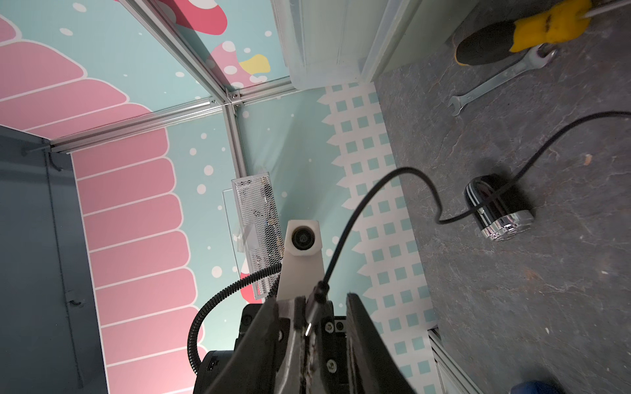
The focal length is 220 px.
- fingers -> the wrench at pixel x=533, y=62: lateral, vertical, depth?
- 7.8 in right / 3.8 in up / 6.4 in forward
